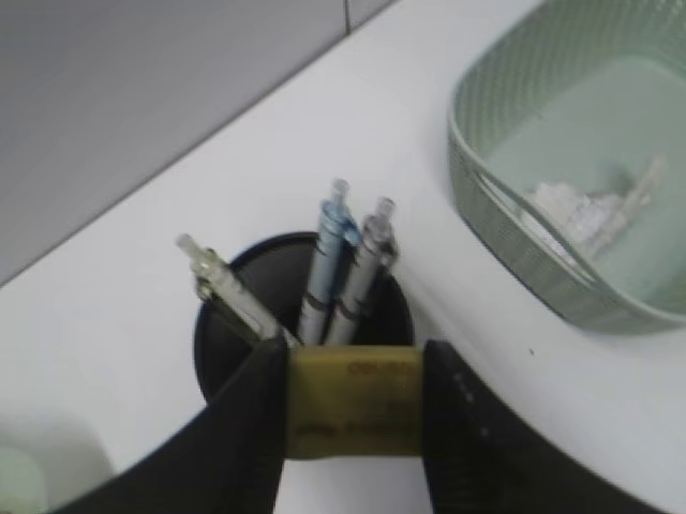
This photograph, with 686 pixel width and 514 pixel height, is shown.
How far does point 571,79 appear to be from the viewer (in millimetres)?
339

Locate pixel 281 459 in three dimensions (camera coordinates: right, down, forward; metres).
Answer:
(-0.012, 0.044, 0.104)

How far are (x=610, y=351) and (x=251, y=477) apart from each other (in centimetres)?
26.3

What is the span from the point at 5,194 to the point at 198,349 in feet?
0.512

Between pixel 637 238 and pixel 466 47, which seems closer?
pixel 637 238

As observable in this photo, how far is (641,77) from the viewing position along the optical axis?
34.3 centimetres

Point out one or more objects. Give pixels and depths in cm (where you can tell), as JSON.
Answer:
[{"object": "flat yellow-brown rectangular eraser", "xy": [354, 403], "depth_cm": 10.8}, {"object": "black wire-mesh cylindrical pen holder", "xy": [219, 342]}]

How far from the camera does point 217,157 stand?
34.4 cm

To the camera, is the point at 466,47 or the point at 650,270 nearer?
the point at 650,270

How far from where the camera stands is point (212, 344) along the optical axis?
0.204m

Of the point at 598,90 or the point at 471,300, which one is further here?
the point at 598,90

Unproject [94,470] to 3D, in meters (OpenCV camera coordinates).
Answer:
(-0.130, 0.123, 0.279)

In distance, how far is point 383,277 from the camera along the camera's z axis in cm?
20.7

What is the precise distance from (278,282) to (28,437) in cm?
18.0

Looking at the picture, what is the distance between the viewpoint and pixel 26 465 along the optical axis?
0.771ft

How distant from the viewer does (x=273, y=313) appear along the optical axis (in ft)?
0.741

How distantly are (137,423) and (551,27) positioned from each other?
30.9 cm

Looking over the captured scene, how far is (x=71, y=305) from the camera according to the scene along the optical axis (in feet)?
1.026
